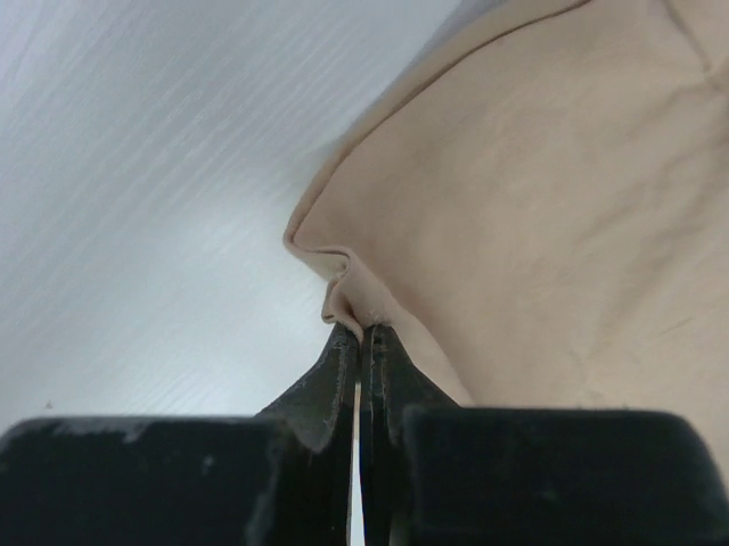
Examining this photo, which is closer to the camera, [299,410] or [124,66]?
[299,410]

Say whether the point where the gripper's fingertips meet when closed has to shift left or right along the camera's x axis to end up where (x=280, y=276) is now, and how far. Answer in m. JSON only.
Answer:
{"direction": "left", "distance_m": 0.033}

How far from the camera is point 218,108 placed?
157 mm

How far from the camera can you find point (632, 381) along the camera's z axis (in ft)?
0.827

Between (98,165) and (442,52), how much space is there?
118 millimetres

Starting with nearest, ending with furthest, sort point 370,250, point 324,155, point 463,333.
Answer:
point 324,155
point 370,250
point 463,333

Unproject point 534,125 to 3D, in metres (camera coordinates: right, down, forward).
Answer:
(0.062, -0.053, 0.175)

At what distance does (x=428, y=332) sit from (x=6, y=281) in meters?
0.161

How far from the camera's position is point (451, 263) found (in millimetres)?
198

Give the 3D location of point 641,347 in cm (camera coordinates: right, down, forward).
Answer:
(13.9, 3.7, 24.1)

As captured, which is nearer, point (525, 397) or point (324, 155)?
point (324, 155)

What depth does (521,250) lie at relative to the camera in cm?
20.1

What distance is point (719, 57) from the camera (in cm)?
17.3

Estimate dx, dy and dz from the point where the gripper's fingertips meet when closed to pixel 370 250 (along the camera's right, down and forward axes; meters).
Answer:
(0.002, -0.027, 0.042)

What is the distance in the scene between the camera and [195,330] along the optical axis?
19.9cm

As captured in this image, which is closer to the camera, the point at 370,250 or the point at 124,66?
the point at 124,66

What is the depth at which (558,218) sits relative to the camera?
0.197m

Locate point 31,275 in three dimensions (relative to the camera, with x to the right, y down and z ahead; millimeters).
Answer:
(-119, 1, 177)

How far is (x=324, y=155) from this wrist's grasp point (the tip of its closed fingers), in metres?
0.064

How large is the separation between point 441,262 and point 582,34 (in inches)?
3.68

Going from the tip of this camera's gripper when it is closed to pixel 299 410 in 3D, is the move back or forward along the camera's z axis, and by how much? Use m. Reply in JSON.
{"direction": "back", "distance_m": 0.067}

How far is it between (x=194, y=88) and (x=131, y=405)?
13.8 centimetres

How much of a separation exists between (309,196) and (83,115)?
7.4cm

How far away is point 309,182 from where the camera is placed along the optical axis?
0.571 ft

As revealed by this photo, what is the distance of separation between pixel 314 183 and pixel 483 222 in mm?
67

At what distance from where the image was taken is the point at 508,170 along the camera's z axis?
7.16 inches

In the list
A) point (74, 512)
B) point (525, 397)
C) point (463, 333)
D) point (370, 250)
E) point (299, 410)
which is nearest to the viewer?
point (74, 512)
